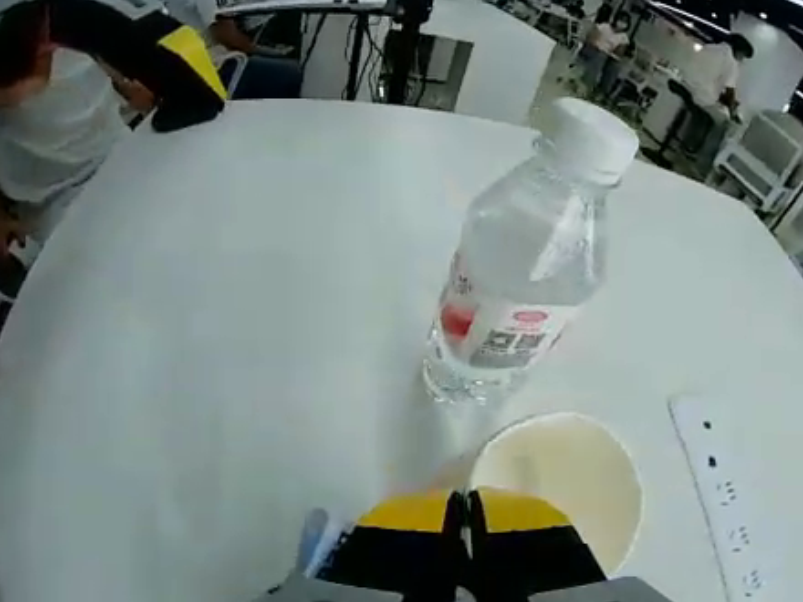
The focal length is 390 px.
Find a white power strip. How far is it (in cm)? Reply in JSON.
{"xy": [734, 520], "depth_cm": 23.0}
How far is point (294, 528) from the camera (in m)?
0.172
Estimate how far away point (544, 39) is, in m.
1.720
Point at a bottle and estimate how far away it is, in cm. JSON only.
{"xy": [530, 256], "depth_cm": 14.7}
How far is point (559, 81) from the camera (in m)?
3.822
